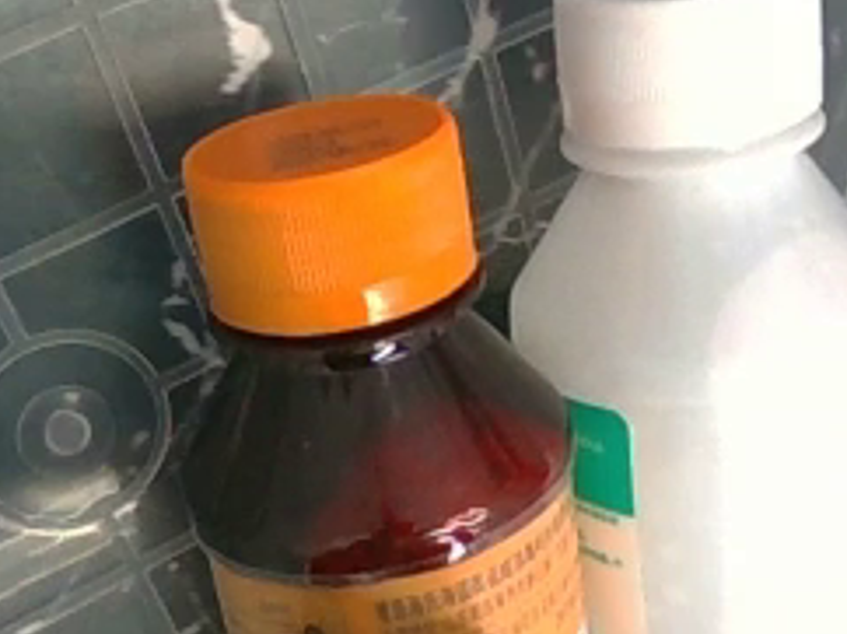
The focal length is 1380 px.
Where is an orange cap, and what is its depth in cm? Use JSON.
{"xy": [323, 204], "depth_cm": 12.7}
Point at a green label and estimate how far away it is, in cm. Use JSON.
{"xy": [596, 432], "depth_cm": 15.4}
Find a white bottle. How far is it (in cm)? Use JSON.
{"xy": [705, 299], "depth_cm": 14.8}
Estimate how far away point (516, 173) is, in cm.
17.9
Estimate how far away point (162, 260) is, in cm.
16.3
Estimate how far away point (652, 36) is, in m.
0.14
